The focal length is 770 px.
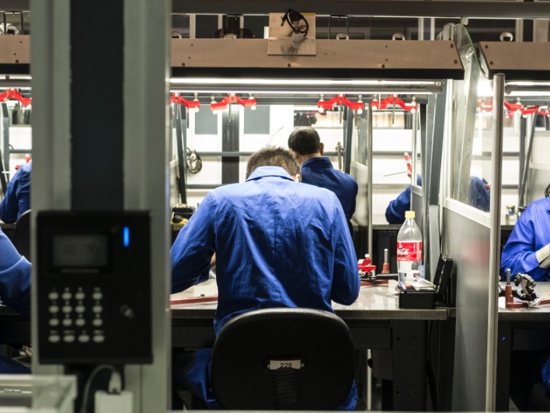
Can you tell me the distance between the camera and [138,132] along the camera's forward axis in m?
1.11

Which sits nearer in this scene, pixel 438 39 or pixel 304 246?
pixel 304 246

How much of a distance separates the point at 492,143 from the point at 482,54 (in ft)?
1.14

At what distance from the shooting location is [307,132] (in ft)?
15.4

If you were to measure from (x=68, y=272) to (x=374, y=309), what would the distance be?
1.81 metres

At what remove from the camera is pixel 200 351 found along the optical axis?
2.63 metres

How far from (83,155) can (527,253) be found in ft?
8.93

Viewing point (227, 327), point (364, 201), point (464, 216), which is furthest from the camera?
point (364, 201)

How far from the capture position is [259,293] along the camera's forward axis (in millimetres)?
2447

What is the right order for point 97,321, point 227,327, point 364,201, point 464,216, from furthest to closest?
1. point 364,201
2. point 464,216
3. point 227,327
4. point 97,321

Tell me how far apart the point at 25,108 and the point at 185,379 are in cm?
341

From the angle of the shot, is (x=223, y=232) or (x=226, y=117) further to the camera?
(x=226, y=117)

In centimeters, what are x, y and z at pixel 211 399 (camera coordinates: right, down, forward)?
(-20, 62, 248)

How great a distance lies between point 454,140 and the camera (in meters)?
3.20

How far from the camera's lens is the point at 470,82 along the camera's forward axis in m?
2.98

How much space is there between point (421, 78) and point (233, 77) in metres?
0.71

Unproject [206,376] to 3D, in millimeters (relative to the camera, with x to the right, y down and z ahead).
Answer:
(-225, 557, 2516)

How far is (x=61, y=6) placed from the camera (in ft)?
3.62

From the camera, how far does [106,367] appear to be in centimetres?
112

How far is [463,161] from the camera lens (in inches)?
123

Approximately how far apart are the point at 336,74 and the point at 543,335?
4.07ft

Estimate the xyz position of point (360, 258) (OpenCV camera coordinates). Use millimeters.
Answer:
(553, 338, 4978)

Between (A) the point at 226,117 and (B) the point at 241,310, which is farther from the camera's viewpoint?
(A) the point at 226,117
